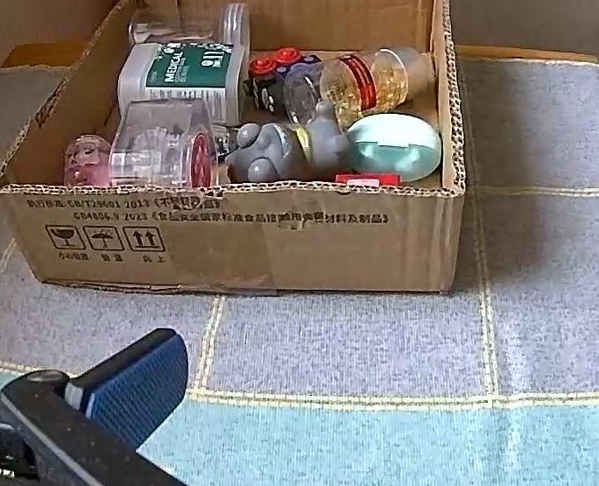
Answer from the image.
viewer distance to the spot at pixel column 395, row 68:
16.3 inches.
more remote of the spot at pixel column 365, row 481 and the spot at pixel column 123, row 17:
The spot at pixel column 123, row 17.
depth at the spot at pixel column 566, row 225:
14.9 inches.
